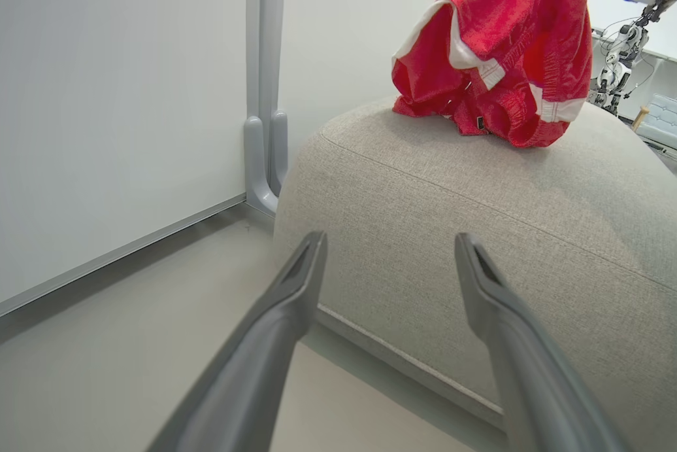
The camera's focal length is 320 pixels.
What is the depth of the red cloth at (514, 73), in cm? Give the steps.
Real size ≈ 20.5 cm
Edge pixels: (392, 73), (591, 73)
Apparent size = 591 - 392 = 199 px
Distance from the camera = focal length · real size / apparent size = 320 · 20.5 / 199 = 33.0 cm
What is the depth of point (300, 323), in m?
0.084
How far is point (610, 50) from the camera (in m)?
2.323
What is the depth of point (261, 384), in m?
0.063
